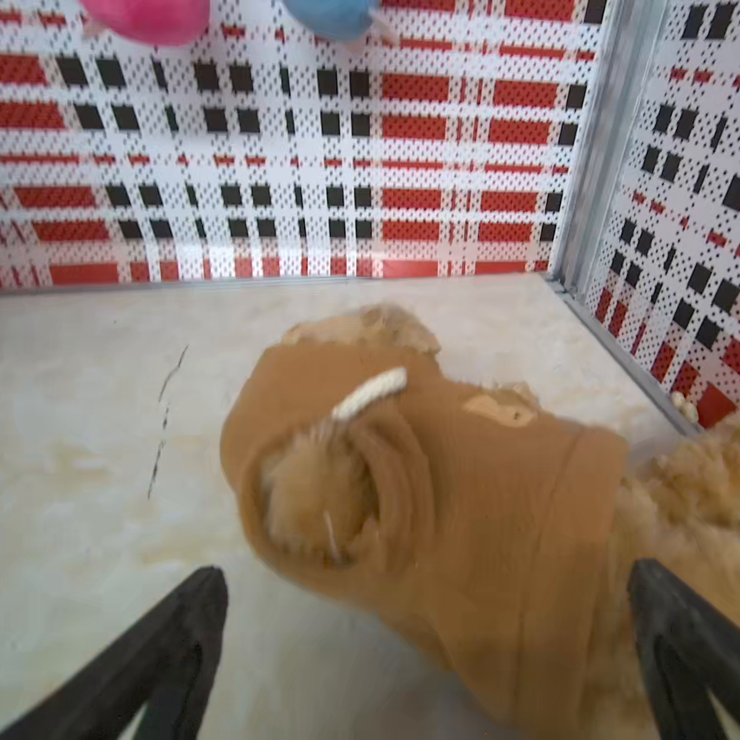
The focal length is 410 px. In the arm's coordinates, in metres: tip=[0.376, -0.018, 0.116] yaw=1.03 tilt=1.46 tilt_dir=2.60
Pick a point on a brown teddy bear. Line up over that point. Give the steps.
Brown teddy bear: pixel (461, 512)
Spot straight below the gripper: below the image
Gap right in the image ≈ 0.011 m
Gap up in the image ≈ 0.028 m
Image right, in the arm's axes = (cos(yaw), sin(yaw)) = (cos(1.03), sin(1.03)) = (0.515, 0.857)
Image up, in the arm's axes = (-sin(yaw), cos(yaw)) = (-0.857, 0.515)
Move = gap right * image right + gap up * image up = 0.011 * (0.515, 0.857) + 0.028 * (-0.857, 0.515) = (-0.018, 0.024) m
New position = tip + move = (0.376, -0.018) + (-0.018, 0.024) = (0.358, 0.006) m
Length of the move = sqrt((-0.018)^2 + 0.024^2) = 0.030 m
Lined up already (within 0.02 m)? 0.030 >= 0.02, so no
